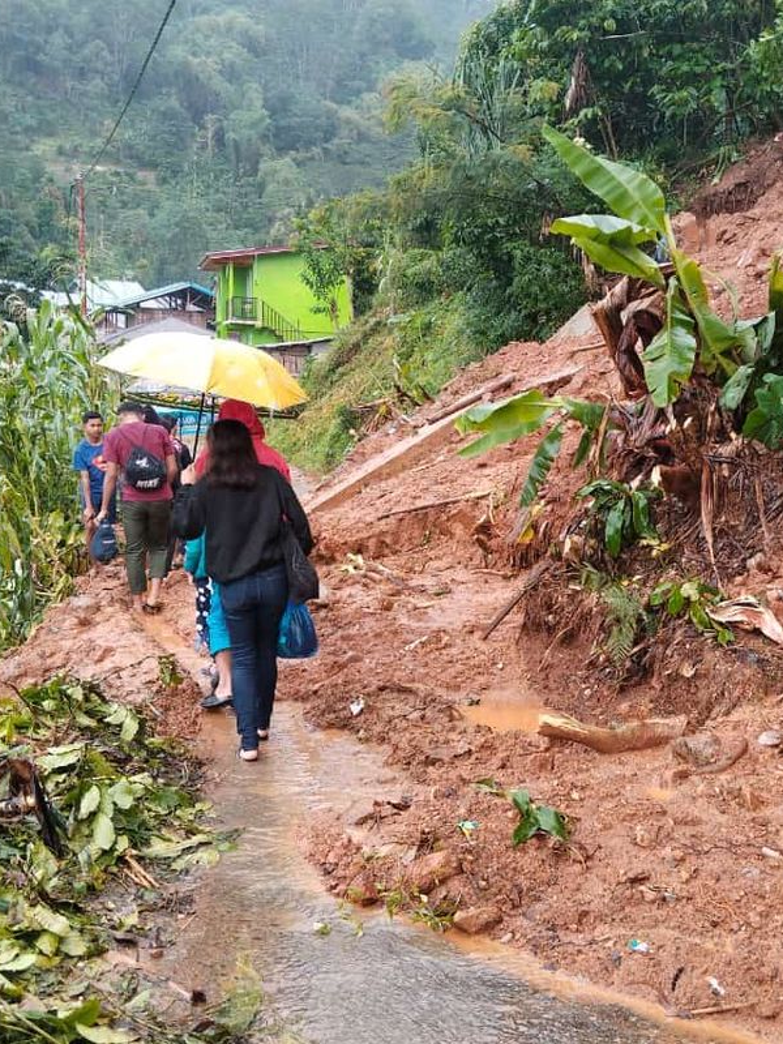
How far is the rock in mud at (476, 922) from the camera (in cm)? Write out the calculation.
Opposite edges: (452, 922), (502, 918)
Physical span ~ 17.7 cm
Apparent span = sqrt((502 - 452)**2 + (922 - 918)**2) = 50 px
Focal length ~ 1120 px
Depth = focal length * physical span / apparent span = 1120 * 17.7 / 50 = 396.5 cm
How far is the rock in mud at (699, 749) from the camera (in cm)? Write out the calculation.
Opposite edges: (672, 754), (722, 745)
Physical span ~ 22.2 cm
Apparent span = sqrt((722 - 672)**2 + (754 - 745)**2) = 51 px
Depth = focal length * physical span / apparent span = 1120 * 22.2 / 51 = 487.5 cm
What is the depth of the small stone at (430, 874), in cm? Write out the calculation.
Opposite edges: (408, 885), (457, 854)
Physical span ~ 21.4 cm
Apparent span = sqrt((457 - 408)**2 + (885 - 854)**2) = 58 px
Depth = focal length * physical span / apparent span = 1120 * 21.4 / 58 = 413.2 cm
